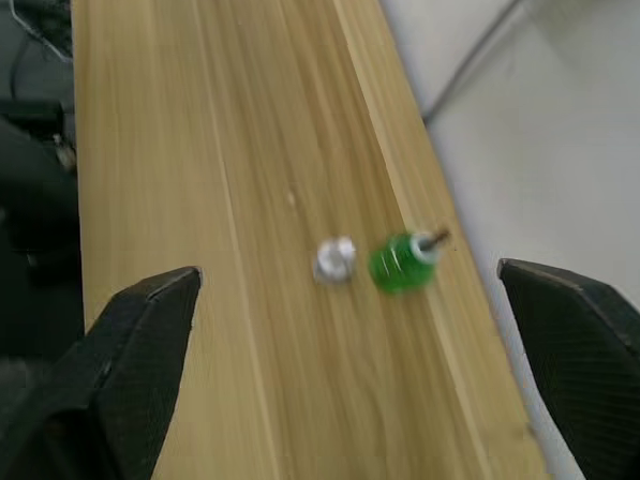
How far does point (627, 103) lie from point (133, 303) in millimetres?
288

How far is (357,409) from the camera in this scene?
27.3 centimetres

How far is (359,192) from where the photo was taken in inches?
13.18

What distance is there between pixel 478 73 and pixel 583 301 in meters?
0.33

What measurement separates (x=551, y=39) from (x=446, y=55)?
0.12m

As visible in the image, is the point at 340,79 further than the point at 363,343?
Yes

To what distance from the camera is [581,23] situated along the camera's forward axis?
0.26 m

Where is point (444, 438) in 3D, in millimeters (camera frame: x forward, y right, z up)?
(283, 84, -134)

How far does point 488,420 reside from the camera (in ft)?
0.98

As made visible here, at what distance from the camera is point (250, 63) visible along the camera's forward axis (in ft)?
1.15

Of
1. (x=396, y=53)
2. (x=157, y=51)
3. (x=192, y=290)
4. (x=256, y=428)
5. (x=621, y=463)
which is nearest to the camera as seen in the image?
(x=621, y=463)

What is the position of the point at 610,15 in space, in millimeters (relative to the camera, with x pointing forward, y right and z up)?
(246, 174, 135)

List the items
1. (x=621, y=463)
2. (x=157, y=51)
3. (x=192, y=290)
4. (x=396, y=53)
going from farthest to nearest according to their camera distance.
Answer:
(x=396, y=53), (x=157, y=51), (x=192, y=290), (x=621, y=463)

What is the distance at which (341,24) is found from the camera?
40.0 cm

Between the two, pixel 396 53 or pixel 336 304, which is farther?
pixel 396 53

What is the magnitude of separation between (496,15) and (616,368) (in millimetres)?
341

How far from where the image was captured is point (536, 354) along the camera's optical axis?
84 mm

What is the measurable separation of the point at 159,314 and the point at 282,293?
0.21 meters

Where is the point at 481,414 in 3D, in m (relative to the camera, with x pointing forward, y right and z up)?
(0.298, 0.115, -0.124)

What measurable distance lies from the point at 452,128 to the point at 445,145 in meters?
0.02

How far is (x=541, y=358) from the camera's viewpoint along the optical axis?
0.267ft

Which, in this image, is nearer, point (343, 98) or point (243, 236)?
point (243, 236)

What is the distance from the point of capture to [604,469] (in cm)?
6.6
